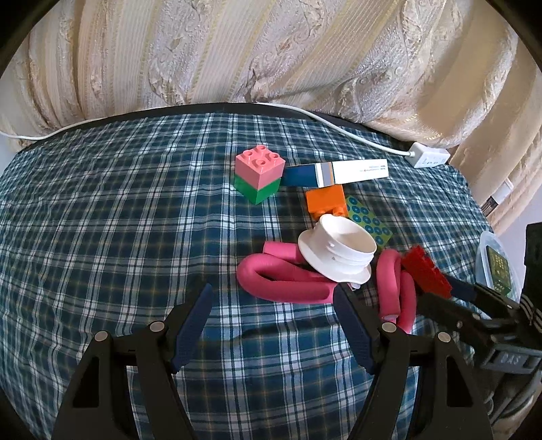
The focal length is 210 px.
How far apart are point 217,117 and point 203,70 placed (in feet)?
0.297

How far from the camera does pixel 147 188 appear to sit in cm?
17.9

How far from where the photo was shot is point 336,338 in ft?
0.429

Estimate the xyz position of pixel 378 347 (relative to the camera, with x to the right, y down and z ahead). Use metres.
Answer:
(0.040, 0.045, 0.063)

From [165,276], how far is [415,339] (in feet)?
0.511

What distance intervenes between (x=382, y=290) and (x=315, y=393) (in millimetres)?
88

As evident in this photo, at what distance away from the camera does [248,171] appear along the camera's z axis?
16.8cm

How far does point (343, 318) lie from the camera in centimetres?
9.4

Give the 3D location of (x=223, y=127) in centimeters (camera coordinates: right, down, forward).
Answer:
(-6.7, -14.3, 26.2)

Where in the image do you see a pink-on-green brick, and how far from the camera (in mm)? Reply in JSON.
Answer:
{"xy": [259, 178], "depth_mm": 164}

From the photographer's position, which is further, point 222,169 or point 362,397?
point 222,169

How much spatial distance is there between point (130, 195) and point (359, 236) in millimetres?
213

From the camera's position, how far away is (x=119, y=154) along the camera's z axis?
0.665ft

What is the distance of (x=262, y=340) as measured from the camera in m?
0.122

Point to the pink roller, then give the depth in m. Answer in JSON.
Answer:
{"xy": [288, 278], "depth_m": 0.139}

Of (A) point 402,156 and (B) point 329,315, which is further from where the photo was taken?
(A) point 402,156

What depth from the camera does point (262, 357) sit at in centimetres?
11.5

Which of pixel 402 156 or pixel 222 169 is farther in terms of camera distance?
pixel 402 156

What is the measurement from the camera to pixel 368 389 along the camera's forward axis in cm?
10.9
